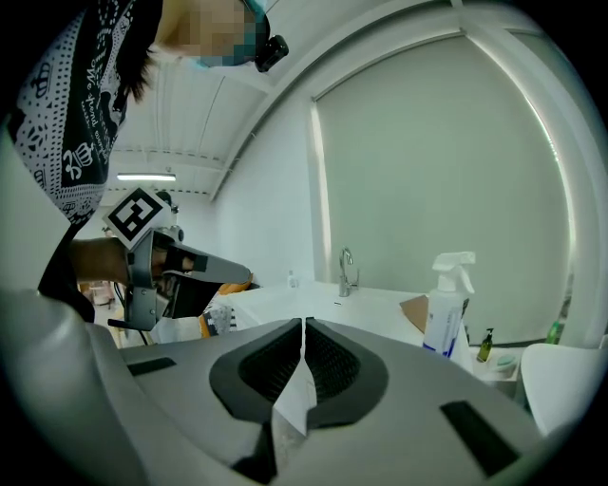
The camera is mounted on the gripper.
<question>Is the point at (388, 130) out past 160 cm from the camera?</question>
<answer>No</answer>
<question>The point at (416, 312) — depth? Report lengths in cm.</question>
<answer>40.7 cm</answer>
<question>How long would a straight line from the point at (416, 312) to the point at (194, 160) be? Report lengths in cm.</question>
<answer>350.4 cm</answer>
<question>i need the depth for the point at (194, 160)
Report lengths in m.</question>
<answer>2.010 m</answer>
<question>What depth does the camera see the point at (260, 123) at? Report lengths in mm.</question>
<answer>1595 mm</answer>
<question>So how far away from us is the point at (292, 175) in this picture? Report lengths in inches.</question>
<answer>43.9 in</answer>
